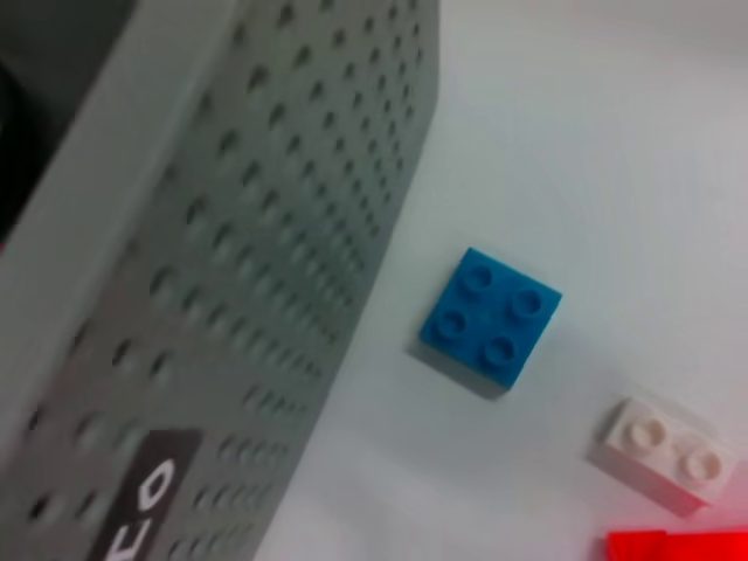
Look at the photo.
In three-dimensional space, how far apart are the blue block at pixel x=491, y=319 and the black label at pixel x=147, y=503? (Unit: inches) Return JSON. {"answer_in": 4.7}
From this photo, how wide is the blue block at pixel x=491, y=319? (Unit: inches) Return JSON. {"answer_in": 1.2}
Can the hand, opened 2 inches, get around the white block at pixel x=662, y=451? Return JSON. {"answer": true}
Please report the distance between the lens and the blue block at pixel x=491, y=319. (Unit: inches) Return JSON. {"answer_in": 8.2}
Camera-to-black label range? (Unit: inches) Return JSON. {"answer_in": 4.5}
